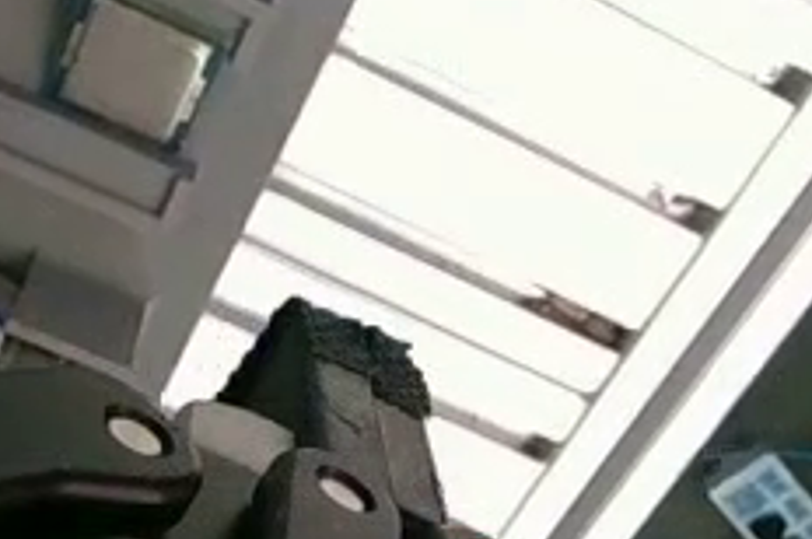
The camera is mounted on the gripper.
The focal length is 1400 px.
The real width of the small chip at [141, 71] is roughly 3.3 cm.
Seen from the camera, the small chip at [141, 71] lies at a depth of 33.4 cm.
